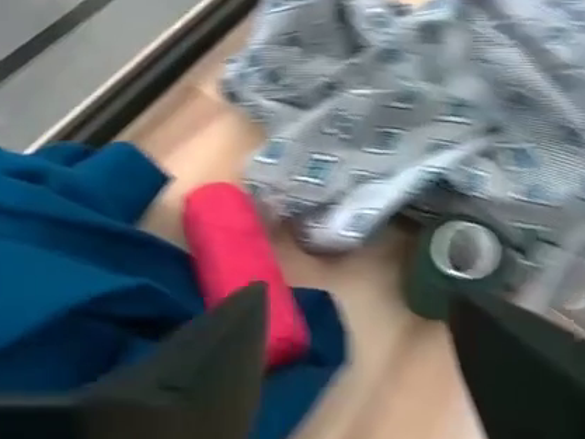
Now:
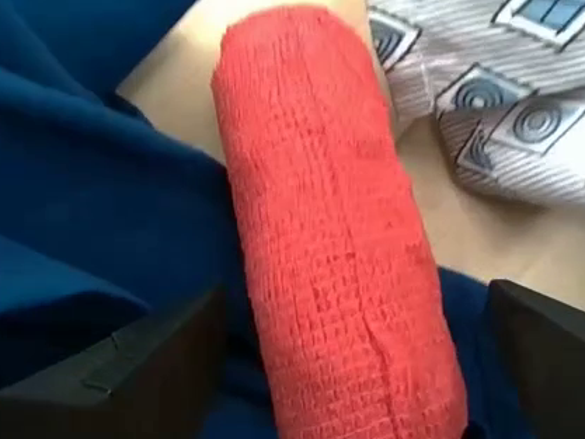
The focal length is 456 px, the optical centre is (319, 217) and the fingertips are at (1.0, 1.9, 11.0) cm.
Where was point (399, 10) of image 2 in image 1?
[259, 178]
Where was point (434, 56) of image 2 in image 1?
[276, 195]
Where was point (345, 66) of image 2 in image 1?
[236, 204]
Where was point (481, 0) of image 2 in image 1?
[290, 172]
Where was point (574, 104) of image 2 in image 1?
[334, 206]
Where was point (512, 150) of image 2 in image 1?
[315, 228]
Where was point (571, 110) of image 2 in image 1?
[333, 208]
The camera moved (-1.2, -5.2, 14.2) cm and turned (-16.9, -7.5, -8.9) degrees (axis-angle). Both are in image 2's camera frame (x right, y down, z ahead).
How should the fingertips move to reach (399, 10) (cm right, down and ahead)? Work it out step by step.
Same point in image 1: (259, 178)
Lens distortion: small
With the camera's turn undone = (259, 178) rotated by (16.9, 7.5, 8.9) degrees = (335, 31)
Disparity in x = 335 - 399 = -64 px
Pixels from centre = 335 - 319 = 16 px
Depth = (focal length * move right - pixels from centre * move ahead) / disparity = (456 * (-1.2) - 16 * 14.2) / (-64) = (-547.2 - 227.2) / (-64) = -774.4 / (-64) = 12.1 cm
Right of the camera = (x - centre x) * depth / focal length = (399 - 319) * 12.1 / 456 = 2.1 cm
Down from the camera = (y - centre y) * depth / focal length = (10 - 217) * 12.1 / 456 = -5.5 cm
Offset = (right, down, depth) - fingertips = (2.1, -5.5, 12.1) - (1.0, 1.9, 11.0) = (1.1, -7.4, 1.1) cm
Between the fingers? no
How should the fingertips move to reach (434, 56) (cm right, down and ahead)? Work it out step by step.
Same point in image 1: (276, 195)
Lens distortion: small
With the camera's turn undone = (276, 195) rotated by (16.9, 7.5, 8.9) degrees = (350, 53)
Disparity in x = 350 - 434 = -84 px
Pixels from centre = 350 - 319 = 31 px
Depth = (focal length * move right - pixels from centre * move ahead) / disparity = (456 * (-1.2) - 31 * 14.2) / (-84) = (-547.2 - 440.2) / (-84) = -987.4 / (-84) = 11.8 cm
Right of the camera = (x - centre x) * depth / focal length = (434 - 319) * 11.8 / 456 = 3.0 cm
Down from the camera = (y - centre y) * depth / focal length = (56 - 217) * 11.8 / 456 = -4.2 cm
Offset = (right, down, depth) - fingertips = (3.0, -4.2, 11.8) - (1.0, 1.9, 11.0) = (2.0, -6.1, 0.8) cm
Between the fingers? no
